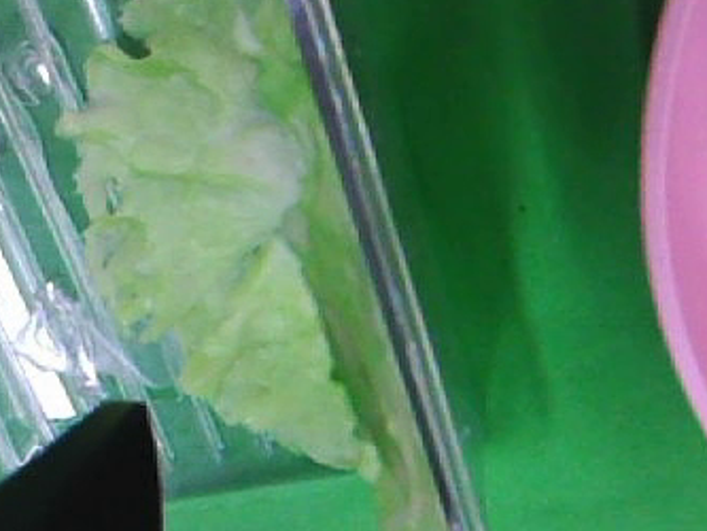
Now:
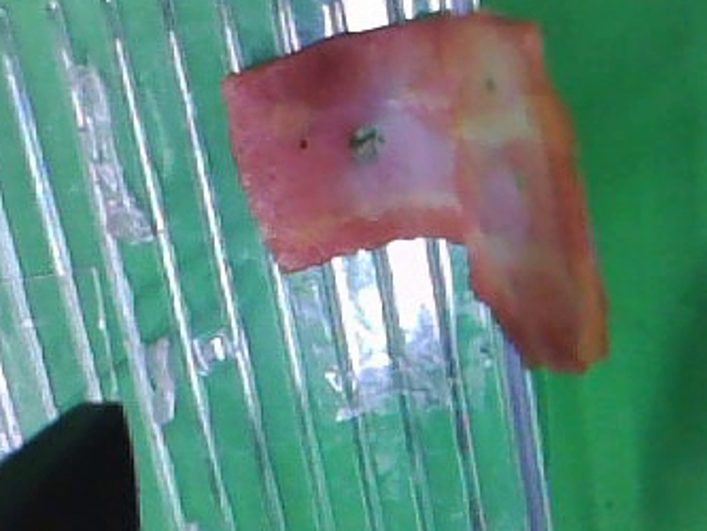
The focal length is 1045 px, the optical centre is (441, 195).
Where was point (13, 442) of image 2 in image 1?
out of view
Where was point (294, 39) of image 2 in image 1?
out of view
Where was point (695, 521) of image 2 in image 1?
[626, 227]
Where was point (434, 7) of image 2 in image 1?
out of view
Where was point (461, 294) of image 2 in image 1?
out of view
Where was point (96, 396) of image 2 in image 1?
out of view
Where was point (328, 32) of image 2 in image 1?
out of view
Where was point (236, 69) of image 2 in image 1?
out of view
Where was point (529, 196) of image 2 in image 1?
out of view
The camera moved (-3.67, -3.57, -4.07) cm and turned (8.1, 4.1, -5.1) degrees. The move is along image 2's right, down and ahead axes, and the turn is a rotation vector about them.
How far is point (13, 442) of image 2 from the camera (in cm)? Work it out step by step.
In image 1: out of view, so can't triangulate
Depth ~ 23.2 cm
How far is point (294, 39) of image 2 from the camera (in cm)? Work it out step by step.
In image 1: out of view, so can't triangulate
Depth ~ 20.5 cm
